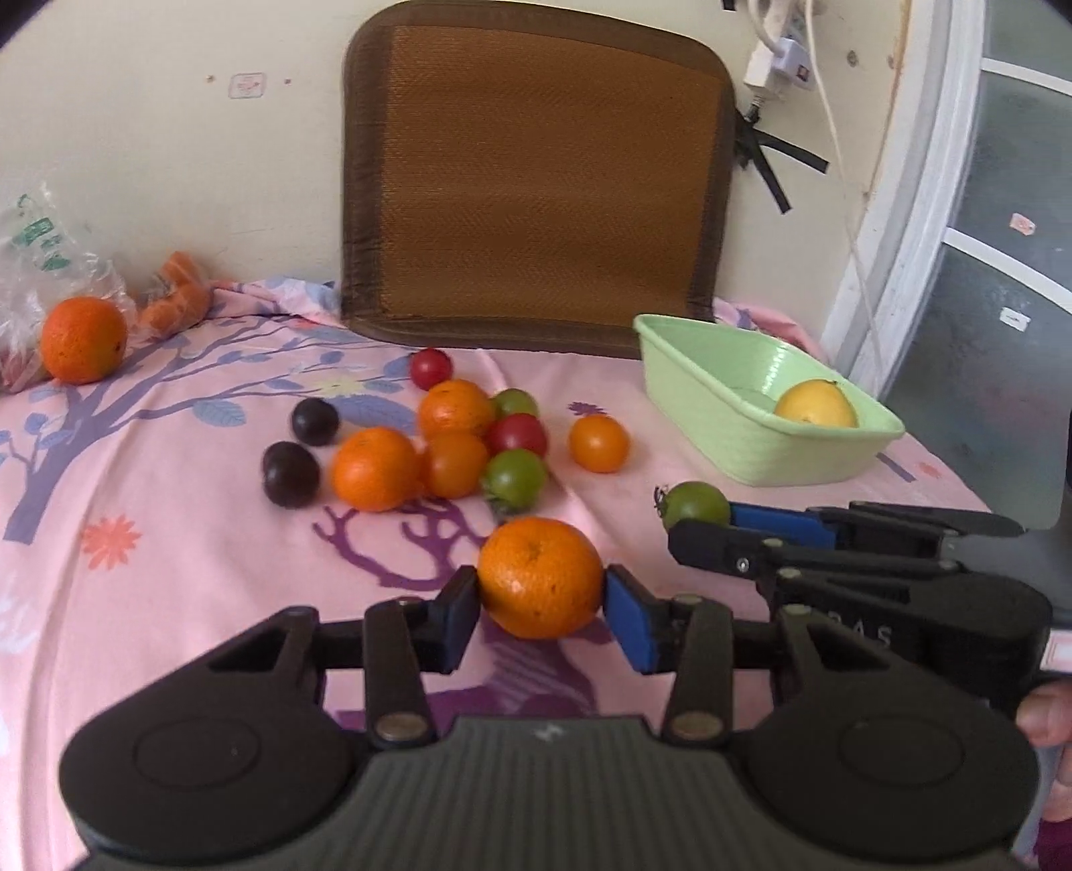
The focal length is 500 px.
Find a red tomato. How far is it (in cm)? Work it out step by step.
Location: (515, 431)
Edge pixels: (487, 433), (546, 435)
Size in pixels = √((546 - 487)² + (435 - 433)²) = 59 px
Physical size ≈ 2.8 cm
Distance from the camera = focal length · physical size / size in pixels = 500 · 2.8 / 59 = 23.7 cm
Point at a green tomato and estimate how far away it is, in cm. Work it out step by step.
Location: (515, 476)
Edge pixels: (500, 504), (527, 450)
Size in pixels = √((527 - 500)² + (504 - 450)²) = 60 px
Physical size ≈ 2.7 cm
Distance from the camera = focal length · physical size / size in pixels = 500 · 2.7 / 60 = 22.5 cm
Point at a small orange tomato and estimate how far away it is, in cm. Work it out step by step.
Location: (597, 437)
Edge pixels: (568, 444), (630, 444)
Size in pixels = 630 - 568 = 62 px
Physical size ≈ 3.2 cm
Distance from the camera = focal length · physical size / size in pixels = 500 · 3.2 / 62 = 25.8 cm
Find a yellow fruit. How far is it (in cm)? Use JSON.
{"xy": [817, 400], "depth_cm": 28.8}
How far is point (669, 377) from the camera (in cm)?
32.1
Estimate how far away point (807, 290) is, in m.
0.595
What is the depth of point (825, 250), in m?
0.564
